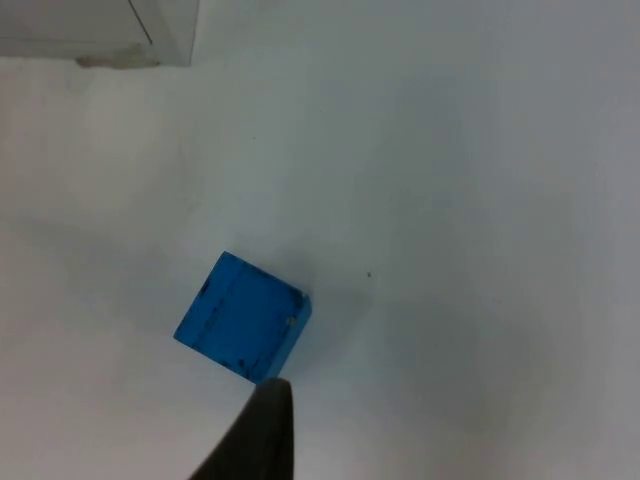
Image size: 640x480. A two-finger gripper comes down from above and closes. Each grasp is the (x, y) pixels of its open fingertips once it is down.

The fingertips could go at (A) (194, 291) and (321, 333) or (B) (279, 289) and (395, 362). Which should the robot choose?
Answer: A

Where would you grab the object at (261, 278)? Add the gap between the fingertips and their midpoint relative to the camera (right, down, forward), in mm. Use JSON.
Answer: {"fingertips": [[193, 293], [311, 356]], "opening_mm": 72, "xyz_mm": [-36, 35, 321]}

